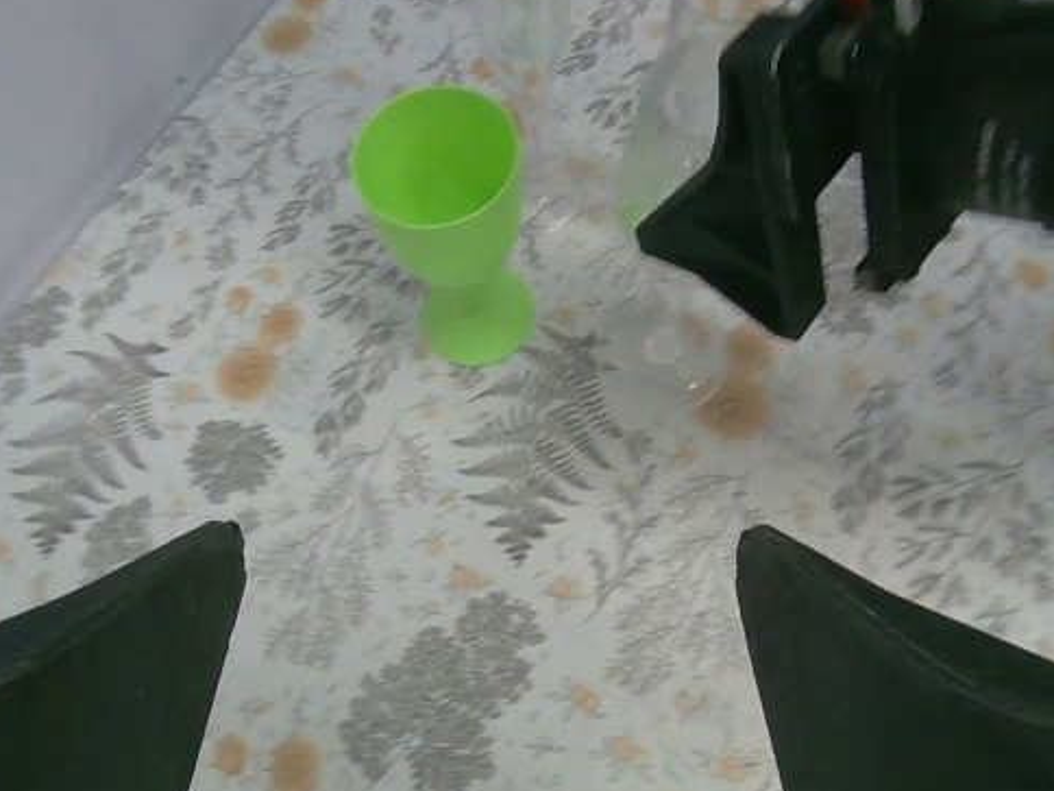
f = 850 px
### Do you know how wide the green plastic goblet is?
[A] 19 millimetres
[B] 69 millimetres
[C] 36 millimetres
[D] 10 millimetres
B

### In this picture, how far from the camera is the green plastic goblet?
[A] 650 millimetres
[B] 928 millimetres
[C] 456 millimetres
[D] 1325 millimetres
C

